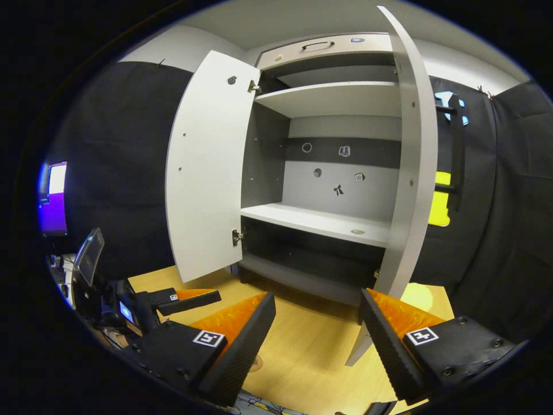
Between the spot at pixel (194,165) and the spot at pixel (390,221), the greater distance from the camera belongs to the spot at pixel (390,221).
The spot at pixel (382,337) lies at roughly 2.6 inches from the camera.
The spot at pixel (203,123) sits 16.8 inches from the camera.
